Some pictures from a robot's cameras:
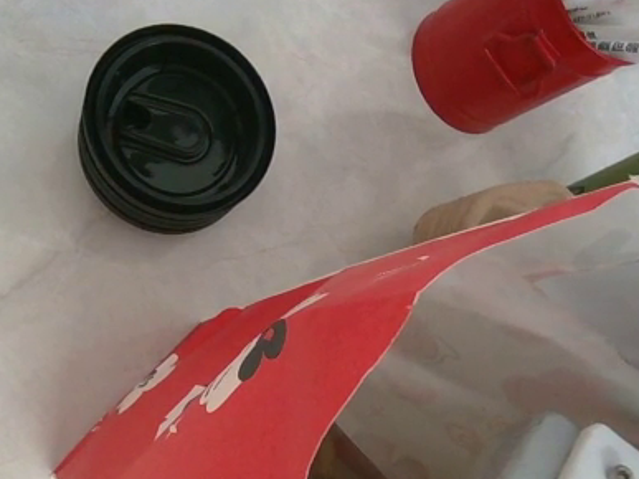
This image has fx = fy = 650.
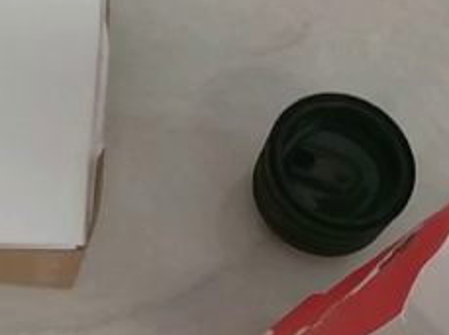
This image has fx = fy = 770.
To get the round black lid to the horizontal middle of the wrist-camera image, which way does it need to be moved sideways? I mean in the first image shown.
right
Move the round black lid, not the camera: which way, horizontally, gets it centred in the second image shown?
left
